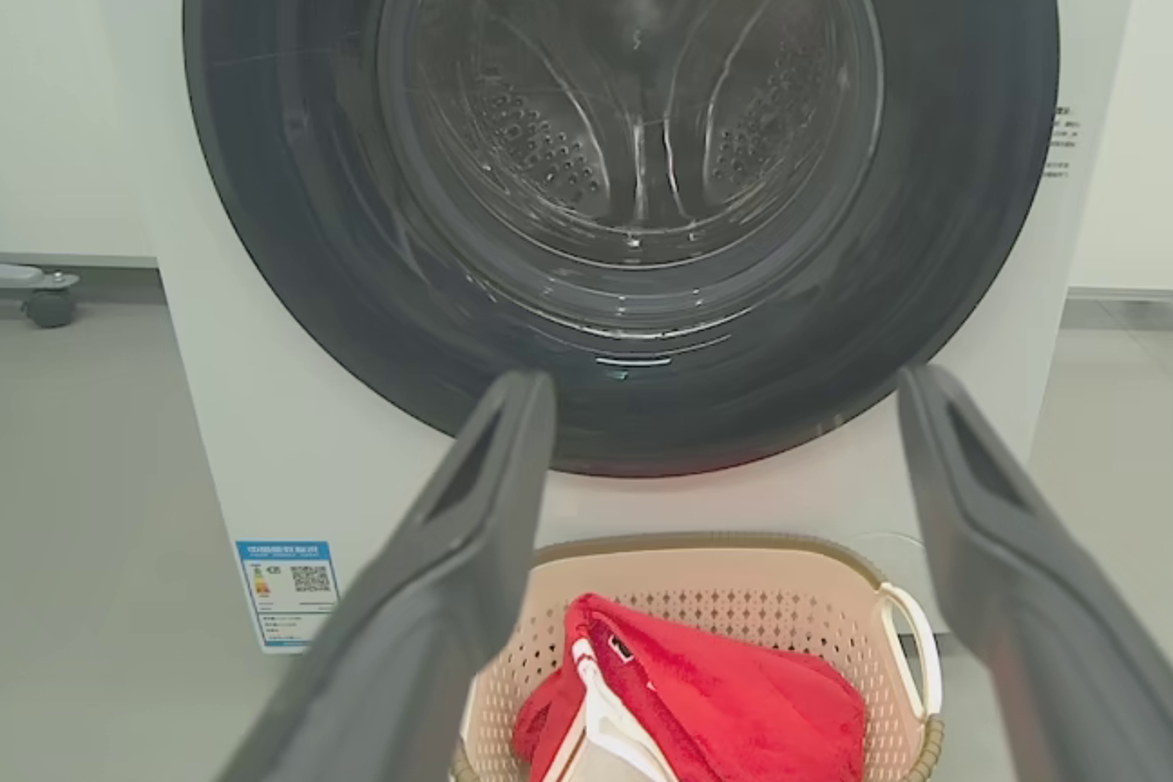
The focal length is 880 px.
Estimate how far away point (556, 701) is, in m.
0.534
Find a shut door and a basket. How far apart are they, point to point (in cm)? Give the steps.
Shut door: at (978, 58), depth ≈ 49.4 cm
Basket: at (708, 554), depth ≈ 61.9 cm
Offset in the image plane ≈ 35.0 cm
Depth offset = 61.9 − 49.4 = 12.5 cm
Distance = √(offset in the image plane² + depth offset²) = √(35.0² + 12.5²) = 37.2 cm
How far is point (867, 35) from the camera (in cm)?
51.3
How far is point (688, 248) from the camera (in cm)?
58.5
